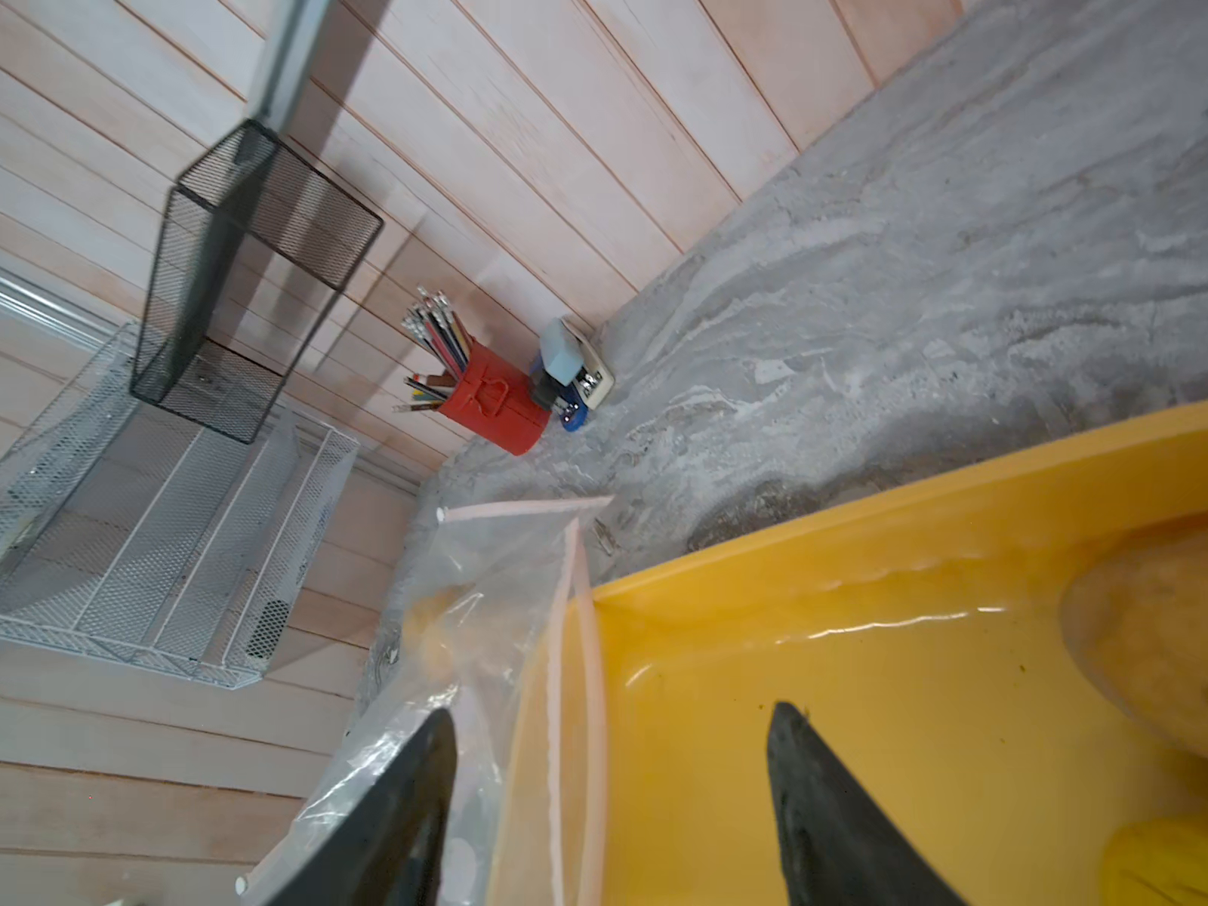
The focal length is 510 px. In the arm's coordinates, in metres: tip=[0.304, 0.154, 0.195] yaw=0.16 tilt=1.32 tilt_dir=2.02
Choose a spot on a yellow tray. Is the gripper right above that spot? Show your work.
Yellow tray: pixel (879, 611)
Spot straight below the gripper: (990, 835)
Gap right in the image ≈ -0.011 m
Gap up in the image ≈ 0.084 m
Image right, in the arm's axes = (cos(yaw), sin(yaw)) = (cos(0.16), sin(0.16)) = (0.987, 0.159)
Image up, in the arm's axes = (-sin(yaw), cos(yaw)) = (-0.159, 0.987)
Move = gap right * image right + gap up * image up = -0.011 * (0.987, 0.159) + 0.084 * (-0.159, 0.987) = (-0.024, 0.081) m
Goal = tip + move = (0.304, 0.154) + (-0.024, 0.081) = (0.280, 0.235) m
Length of the move = sqrt((-0.024)^2 + 0.081^2) = 0.084 m
Lined up (within 0.02 m)? 0.084 >= 0.02, so no
